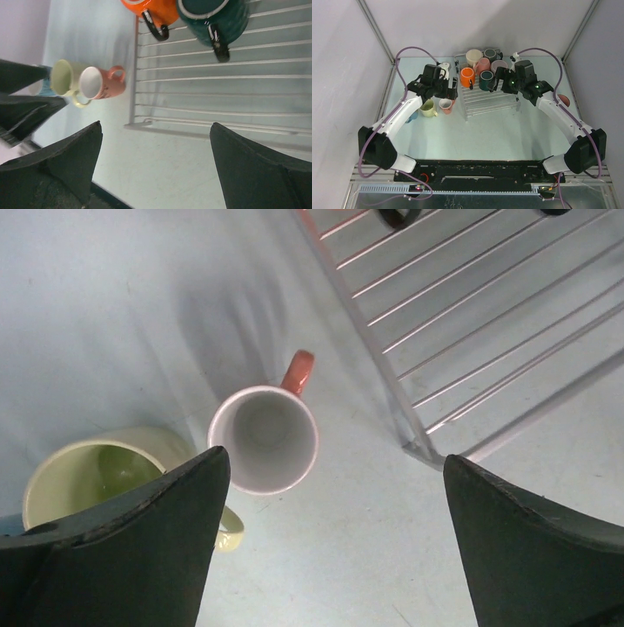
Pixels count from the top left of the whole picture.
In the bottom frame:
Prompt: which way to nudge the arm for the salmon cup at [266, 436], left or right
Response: left

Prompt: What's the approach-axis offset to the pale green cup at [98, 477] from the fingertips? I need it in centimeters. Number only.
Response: 6.8

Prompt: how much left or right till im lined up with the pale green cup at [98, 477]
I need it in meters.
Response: left 0.185

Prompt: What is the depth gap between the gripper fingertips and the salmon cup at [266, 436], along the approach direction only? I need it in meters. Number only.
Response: 0.110

